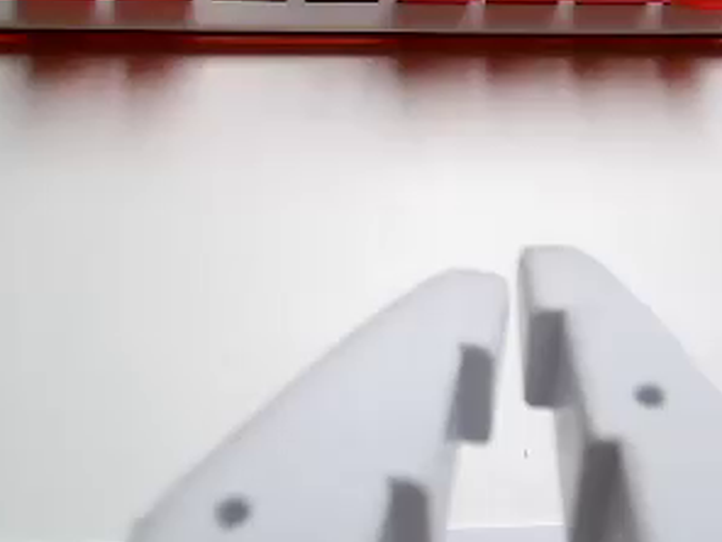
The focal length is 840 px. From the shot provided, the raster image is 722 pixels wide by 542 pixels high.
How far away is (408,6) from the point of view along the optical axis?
11.24 inches

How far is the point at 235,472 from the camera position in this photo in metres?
0.07

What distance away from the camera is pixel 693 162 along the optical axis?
0.28m

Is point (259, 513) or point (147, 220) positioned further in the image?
point (147, 220)

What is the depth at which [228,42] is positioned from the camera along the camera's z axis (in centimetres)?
29.8

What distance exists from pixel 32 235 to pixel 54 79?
5.9 centimetres

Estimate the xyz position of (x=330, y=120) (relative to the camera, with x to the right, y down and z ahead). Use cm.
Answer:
(-1.1, -5.2, 28.7)

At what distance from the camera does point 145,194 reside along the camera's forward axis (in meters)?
0.28

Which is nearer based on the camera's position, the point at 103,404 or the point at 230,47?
the point at 103,404

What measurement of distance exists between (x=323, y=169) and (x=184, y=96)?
0.183 ft

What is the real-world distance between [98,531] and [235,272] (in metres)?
0.08

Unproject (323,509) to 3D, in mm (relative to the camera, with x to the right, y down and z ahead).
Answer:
(-3, 18, 67)

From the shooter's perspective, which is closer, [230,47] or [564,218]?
[564,218]

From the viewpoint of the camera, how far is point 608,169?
279 millimetres

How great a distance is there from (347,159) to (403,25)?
2.10 inches

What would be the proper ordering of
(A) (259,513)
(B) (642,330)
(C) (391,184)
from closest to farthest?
(A) (259,513) → (B) (642,330) → (C) (391,184)

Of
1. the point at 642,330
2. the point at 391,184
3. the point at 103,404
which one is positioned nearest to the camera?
the point at 642,330

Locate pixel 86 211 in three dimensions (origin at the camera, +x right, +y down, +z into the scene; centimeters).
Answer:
(-8.6, -1.9, 27.3)

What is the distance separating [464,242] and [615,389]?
0.629 ft

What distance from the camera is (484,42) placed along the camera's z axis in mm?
299

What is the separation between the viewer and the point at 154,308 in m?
0.26

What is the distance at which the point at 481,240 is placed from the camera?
0.884 ft
